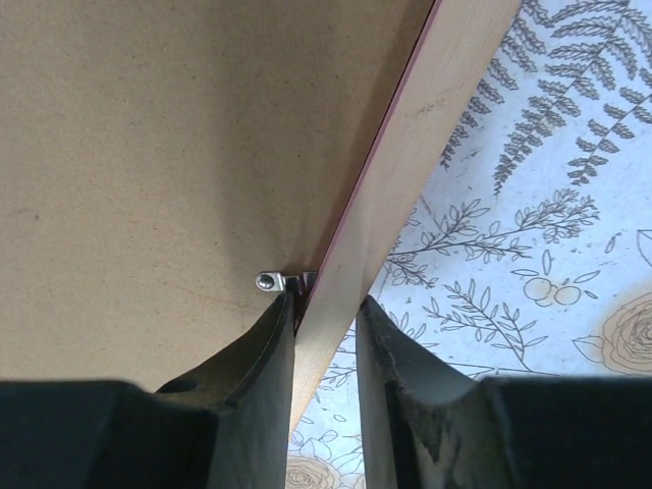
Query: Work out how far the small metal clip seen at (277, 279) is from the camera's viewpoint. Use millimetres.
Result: 153
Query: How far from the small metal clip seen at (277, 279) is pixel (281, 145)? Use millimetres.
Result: 48
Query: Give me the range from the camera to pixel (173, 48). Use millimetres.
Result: 116
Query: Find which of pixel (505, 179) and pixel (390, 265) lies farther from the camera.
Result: pixel (390, 265)
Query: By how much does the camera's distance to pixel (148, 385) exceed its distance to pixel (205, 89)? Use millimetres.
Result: 70
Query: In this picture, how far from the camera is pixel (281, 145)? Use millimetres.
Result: 129
